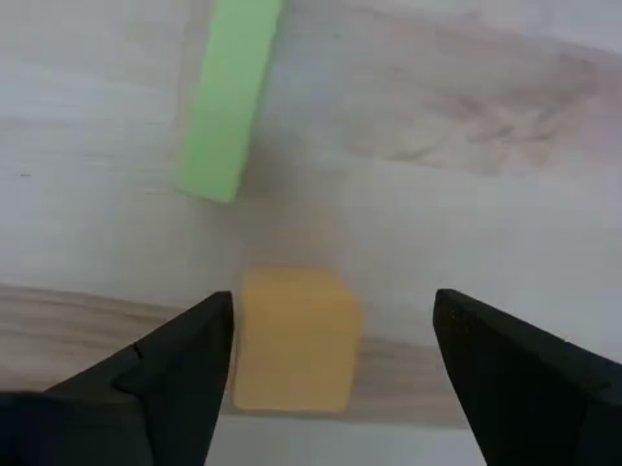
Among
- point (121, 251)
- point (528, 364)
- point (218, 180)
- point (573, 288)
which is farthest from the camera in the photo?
point (573, 288)

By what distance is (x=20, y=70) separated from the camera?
0.109 m

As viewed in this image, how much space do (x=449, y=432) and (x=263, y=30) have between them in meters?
0.142

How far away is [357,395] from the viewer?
141 mm

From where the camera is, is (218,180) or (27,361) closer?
(218,180)

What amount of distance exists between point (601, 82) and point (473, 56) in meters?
0.044

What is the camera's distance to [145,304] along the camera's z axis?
0.125 meters

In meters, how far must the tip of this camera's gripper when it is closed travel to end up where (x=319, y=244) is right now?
0.027

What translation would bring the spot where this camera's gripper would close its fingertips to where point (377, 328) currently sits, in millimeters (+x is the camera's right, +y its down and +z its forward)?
(16, 11, 28)

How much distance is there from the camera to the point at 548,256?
5.65 inches

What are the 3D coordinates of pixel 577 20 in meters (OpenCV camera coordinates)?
(0.081, -0.065, 0.131)

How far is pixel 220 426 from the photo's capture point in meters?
0.135

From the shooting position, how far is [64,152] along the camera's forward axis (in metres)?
0.114

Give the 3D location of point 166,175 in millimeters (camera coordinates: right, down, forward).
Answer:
(-42, -17, 119)

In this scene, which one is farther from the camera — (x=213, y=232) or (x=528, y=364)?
(x=213, y=232)

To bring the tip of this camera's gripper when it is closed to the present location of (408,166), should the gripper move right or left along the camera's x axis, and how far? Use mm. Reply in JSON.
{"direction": "right", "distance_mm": 24}

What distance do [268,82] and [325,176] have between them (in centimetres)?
3.2

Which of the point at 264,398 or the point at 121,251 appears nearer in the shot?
the point at 264,398

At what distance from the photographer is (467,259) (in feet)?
0.455

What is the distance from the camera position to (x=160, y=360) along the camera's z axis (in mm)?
67

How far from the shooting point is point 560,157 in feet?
0.453

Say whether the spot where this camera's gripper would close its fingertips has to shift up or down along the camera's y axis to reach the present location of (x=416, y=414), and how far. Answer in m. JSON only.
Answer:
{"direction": "down", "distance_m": 0.043}

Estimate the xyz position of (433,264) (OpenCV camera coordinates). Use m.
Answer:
(0.039, 0.010, 0.137)

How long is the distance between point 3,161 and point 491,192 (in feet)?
0.476

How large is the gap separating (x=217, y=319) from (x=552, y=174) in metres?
0.116

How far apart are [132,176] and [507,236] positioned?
0.119 meters

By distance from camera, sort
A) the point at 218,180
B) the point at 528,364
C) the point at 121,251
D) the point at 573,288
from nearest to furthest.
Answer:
the point at 528,364, the point at 218,180, the point at 121,251, the point at 573,288
